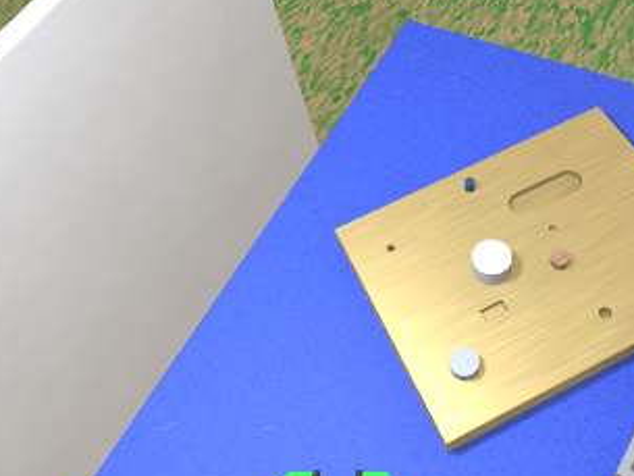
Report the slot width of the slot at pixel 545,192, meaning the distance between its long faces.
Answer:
0.019 m
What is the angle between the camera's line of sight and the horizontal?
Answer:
57°
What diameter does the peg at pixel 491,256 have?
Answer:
0.025 m
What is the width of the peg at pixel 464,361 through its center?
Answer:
0.018 m
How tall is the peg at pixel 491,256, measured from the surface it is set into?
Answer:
0.015 m
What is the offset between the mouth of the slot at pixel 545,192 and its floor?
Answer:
0.006 m
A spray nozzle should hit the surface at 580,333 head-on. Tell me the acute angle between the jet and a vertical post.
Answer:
0°
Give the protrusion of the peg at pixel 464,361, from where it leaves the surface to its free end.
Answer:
0.008 m
